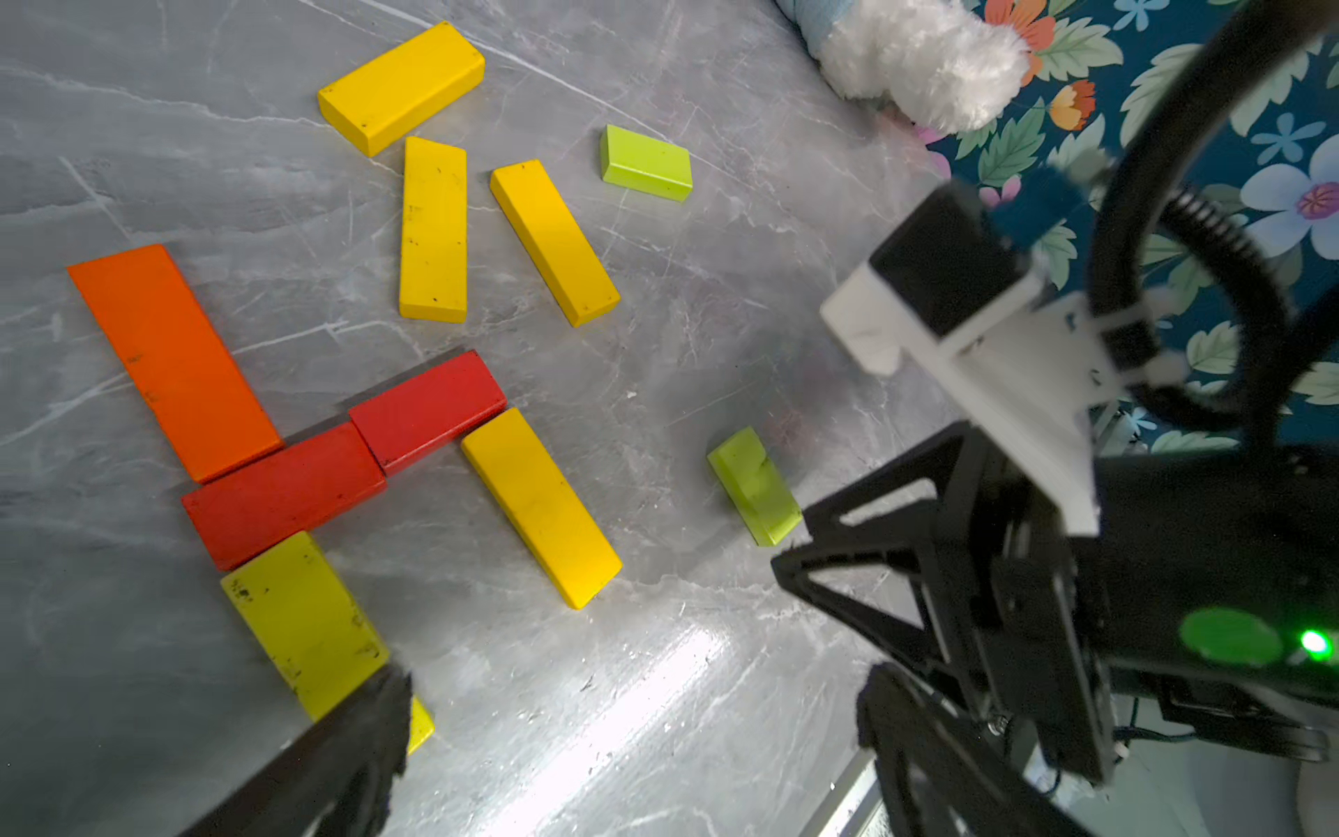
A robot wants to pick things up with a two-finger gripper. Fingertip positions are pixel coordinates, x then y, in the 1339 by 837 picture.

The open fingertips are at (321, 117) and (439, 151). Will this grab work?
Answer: No

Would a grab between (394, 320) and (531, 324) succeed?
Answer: No

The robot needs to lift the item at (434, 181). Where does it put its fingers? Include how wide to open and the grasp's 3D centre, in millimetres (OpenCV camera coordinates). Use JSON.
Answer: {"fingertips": [[379, 225], [487, 243]], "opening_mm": 51, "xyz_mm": [-110, -91, 245]}

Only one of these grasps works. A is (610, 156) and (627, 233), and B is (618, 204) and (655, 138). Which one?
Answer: B

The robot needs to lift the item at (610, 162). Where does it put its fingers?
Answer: [[635, 123], [641, 218]]

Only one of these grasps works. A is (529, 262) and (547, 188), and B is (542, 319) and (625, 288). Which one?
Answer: B

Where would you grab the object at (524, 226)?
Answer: [[517, 285], [601, 243]]

